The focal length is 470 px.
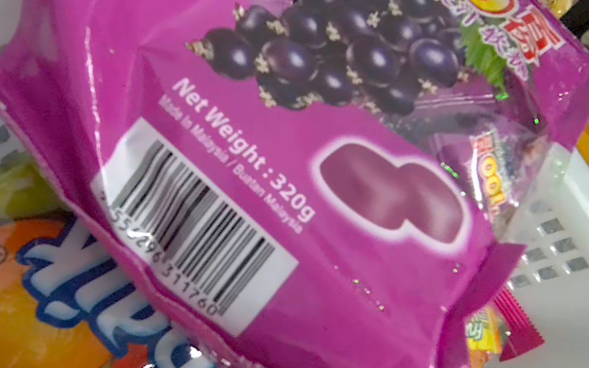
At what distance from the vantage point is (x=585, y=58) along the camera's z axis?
7.14 inches

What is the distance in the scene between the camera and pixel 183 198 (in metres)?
0.102

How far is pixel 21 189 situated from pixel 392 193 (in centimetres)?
10.9

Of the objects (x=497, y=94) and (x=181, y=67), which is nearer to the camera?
(x=181, y=67)

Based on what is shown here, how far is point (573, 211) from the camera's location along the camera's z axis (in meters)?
0.220

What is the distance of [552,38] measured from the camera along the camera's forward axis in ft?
0.577

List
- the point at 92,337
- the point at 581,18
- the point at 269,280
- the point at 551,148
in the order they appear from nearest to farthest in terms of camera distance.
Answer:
1. the point at 269,280
2. the point at 92,337
3. the point at 551,148
4. the point at 581,18

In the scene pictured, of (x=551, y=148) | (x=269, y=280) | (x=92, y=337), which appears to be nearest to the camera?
(x=269, y=280)

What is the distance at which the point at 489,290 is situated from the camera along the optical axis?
0.112 m

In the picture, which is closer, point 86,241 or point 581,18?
point 86,241

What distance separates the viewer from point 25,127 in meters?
0.106

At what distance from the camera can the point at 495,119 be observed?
144 mm

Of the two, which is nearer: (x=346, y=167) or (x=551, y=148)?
(x=346, y=167)

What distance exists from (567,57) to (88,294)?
17.4 cm

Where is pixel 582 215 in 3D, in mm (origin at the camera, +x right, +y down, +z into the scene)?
(125, 14, 218)

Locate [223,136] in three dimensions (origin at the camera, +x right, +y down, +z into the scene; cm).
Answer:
(-1.6, -0.9, 10.4)

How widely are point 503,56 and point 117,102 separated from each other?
0.389ft

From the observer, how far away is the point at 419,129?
128mm

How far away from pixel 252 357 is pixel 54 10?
82 millimetres

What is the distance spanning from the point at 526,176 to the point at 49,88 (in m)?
0.127

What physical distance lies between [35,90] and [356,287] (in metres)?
0.083

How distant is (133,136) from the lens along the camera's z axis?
10.3 cm

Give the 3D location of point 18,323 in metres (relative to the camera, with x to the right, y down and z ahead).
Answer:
(-0.076, 0.036, 0.124)
